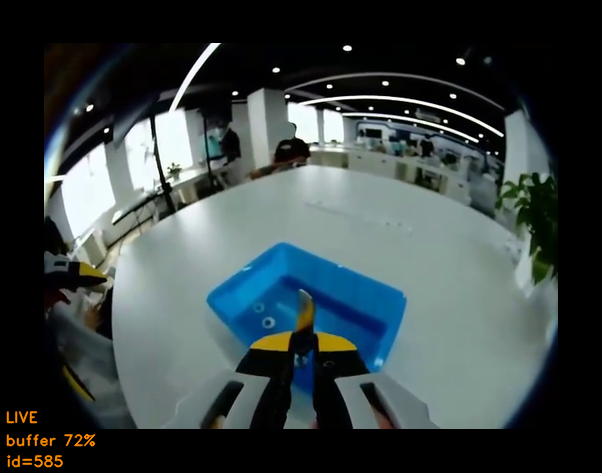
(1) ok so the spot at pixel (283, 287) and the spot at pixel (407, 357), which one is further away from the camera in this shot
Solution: spot at pixel (283, 287)
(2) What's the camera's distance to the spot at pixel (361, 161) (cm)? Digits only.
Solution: 217.3
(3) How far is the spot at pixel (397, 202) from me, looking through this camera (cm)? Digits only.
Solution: 47.8
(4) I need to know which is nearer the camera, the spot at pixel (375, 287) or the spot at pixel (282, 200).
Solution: spot at pixel (375, 287)
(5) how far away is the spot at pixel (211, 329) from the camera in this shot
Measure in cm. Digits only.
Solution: 17.2
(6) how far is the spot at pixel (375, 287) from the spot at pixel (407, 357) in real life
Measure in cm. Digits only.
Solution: 9.3
